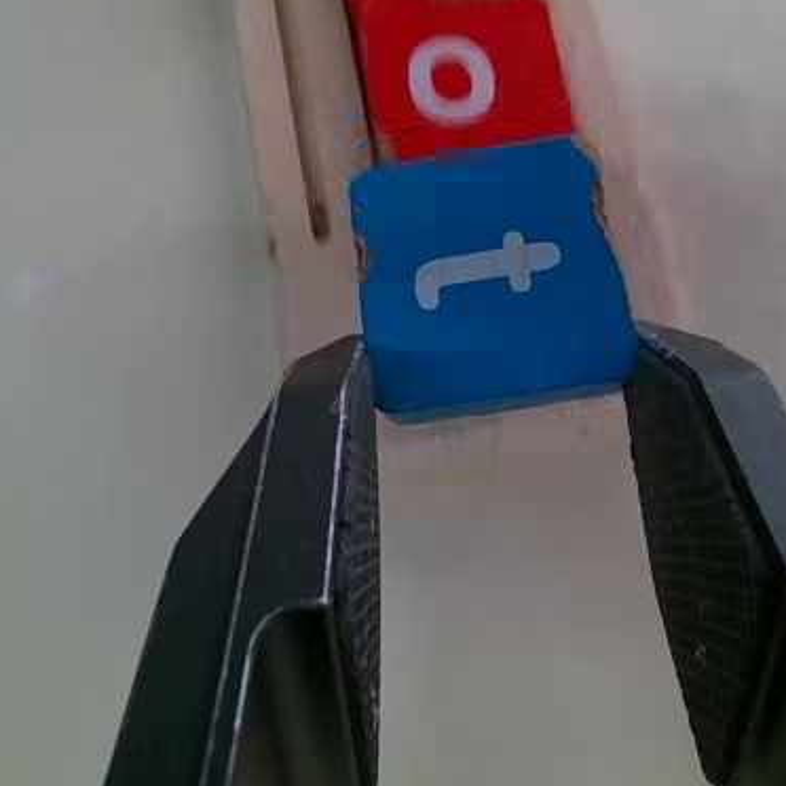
Question: What gripper opening do I need for the blue block seen at [493, 296] (centimetres)? A rough figure will do.
Answer: Roughly 3 centimetres

Question: Find the depth of the blue block seen at [493, 296]. Use centimetres. A rough figure will do.
Answer: Roughly 10 centimetres

